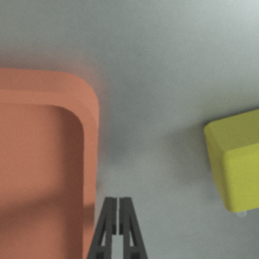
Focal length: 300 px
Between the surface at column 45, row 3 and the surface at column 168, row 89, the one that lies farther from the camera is the surface at column 168, row 89.
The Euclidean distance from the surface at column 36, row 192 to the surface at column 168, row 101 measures 8.0 cm.
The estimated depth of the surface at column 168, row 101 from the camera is 12.9 cm.
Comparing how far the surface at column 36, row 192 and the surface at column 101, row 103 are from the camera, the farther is the surface at column 36, row 192.
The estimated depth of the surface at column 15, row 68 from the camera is 11.7 cm.
